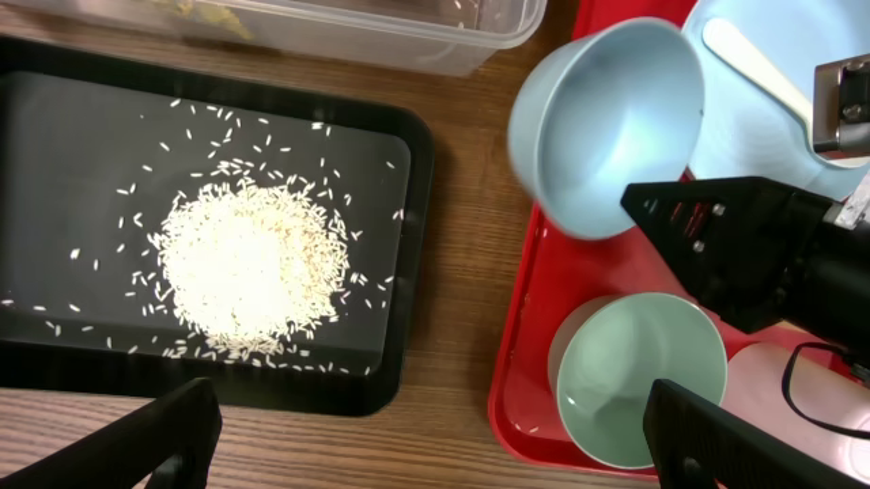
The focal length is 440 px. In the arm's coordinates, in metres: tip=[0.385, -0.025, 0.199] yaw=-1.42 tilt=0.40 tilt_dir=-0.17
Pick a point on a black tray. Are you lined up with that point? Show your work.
Black tray: pixel (89, 116)
Spot straight below the gripper: (393, 272)
Error right in the image ~ -0.183 m
Error up in the image ~ 0.098 m
Image right, in the arm's axes = (cos(yaw), sin(yaw)) = (cos(-1.42), sin(-1.42)) = (0.150, -0.989)
Image up, in the arm's axes = (-sin(yaw), cos(yaw)) = (0.989, 0.150)
Move = error right * image right + error up * image up = -0.183 * (0.150, -0.989) + 0.098 * (0.989, 0.150) = (0.069, 0.196) m
Target = tip + move = (0.385, -0.025) + (0.069, 0.196) = (0.454, 0.171) m
Length of the move = sqrt(0.069**2 + 0.196**2) = 0.208 m
Lined up (within 0.02 m)? 0.208 >= 0.02, so no
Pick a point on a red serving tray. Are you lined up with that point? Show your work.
Red serving tray: pixel (575, 270)
Spot straight below the gripper: (393, 272)
Error right in the image ~ 0.131 m
Error up in the image ~ -0.001 m
Image right, in the arm's axes = (cos(yaw), sin(yaw)) = (cos(-1.42), sin(-1.42)) = (0.150, -0.989)
Image up, in the arm's axes = (-sin(yaw), cos(yaw)) = (0.989, 0.150)
Move = error right * image right + error up * image up = 0.131 * (0.150, -0.989) + (-0.001) * (0.989, 0.150) = (0.019, -0.130) m
Target = tip + move = (0.385, -0.025) + (0.019, -0.130) = (0.404, -0.155) m
Length of the move = sqrt(0.019**2 + (-0.130)**2) = 0.131 m
Lined up (within 0.02 m)? 0.131 >= 0.02, so no
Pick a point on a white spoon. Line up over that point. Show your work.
White spoon: pixel (729, 45)
Spot straight below the gripper: (393, 272)
Error right in the image ~ 0.240 m
Error up in the image ~ 0.163 m
Image right, in the arm's axes = (cos(yaw), sin(yaw)) = (cos(-1.42), sin(-1.42)) = (0.150, -0.989)
Image up, in the arm's axes = (-sin(yaw), cos(yaw)) = (0.989, 0.150)
Move = error right * image right + error up * image up = 0.240 * (0.150, -0.989) + 0.163 * (0.989, 0.150) = (0.197, -0.213) m
Target = tip + move = (0.385, -0.025) + (0.197, -0.213) = (0.582, -0.238) m
Length of the move = sqrt(0.197**2 + (-0.213)**2) = 0.290 m
Already lined up (within 0.02 m)? 0.290 >= 0.02, so no
